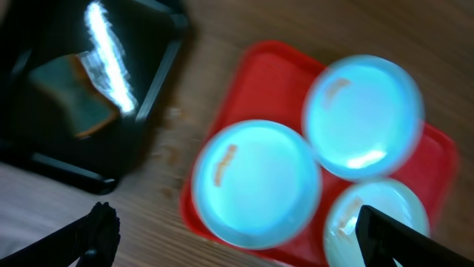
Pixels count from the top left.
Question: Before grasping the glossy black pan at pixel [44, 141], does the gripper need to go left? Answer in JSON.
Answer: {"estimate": true}

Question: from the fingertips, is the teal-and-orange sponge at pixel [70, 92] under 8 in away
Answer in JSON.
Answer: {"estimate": false}

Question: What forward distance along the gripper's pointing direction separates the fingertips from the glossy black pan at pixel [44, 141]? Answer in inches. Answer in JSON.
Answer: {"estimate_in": 8.1}

